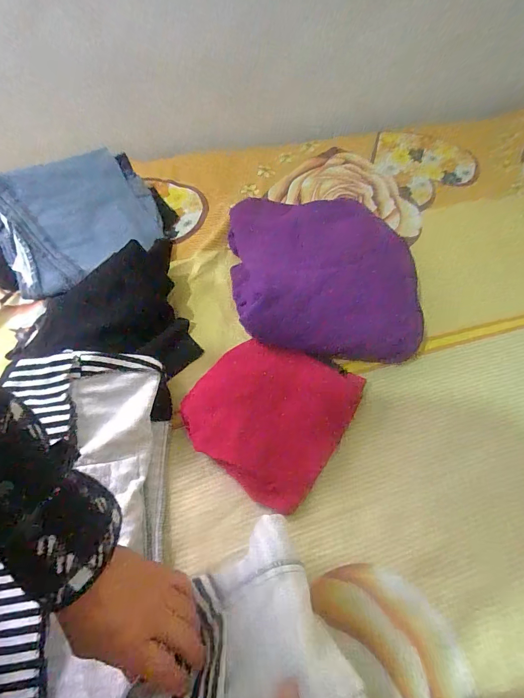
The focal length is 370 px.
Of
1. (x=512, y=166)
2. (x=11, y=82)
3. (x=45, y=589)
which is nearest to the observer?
(x=45, y=589)

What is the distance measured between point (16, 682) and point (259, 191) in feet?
2.515

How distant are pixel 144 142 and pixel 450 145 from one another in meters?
0.739

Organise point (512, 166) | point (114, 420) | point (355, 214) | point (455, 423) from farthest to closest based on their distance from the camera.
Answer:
point (512, 166) → point (355, 214) → point (455, 423) → point (114, 420)

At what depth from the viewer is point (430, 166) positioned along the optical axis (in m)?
0.777

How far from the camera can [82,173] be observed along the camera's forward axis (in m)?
0.616

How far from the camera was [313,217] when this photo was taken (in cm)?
63.0

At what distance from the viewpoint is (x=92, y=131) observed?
0.941 meters

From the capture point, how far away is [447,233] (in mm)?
728

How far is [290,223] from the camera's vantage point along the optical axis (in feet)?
2.111

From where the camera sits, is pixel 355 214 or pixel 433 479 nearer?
pixel 433 479

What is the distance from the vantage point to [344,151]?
0.784 meters

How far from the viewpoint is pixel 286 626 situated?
28.9 centimetres

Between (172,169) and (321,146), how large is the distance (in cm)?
32.0

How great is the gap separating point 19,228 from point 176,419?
1.237 ft

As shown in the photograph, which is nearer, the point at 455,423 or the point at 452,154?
the point at 455,423

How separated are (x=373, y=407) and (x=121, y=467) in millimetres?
329

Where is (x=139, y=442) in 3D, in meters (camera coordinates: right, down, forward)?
(-0.146, 0.111, 0.443)

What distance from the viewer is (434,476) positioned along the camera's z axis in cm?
46.9

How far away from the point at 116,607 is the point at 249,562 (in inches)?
4.48

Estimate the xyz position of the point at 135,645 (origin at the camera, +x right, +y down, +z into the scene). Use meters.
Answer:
(-0.092, 0.214, 0.269)

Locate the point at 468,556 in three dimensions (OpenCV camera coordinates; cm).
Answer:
(22.8, 23.0, 41.2)

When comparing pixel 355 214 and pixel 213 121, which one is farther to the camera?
pixel 213 121
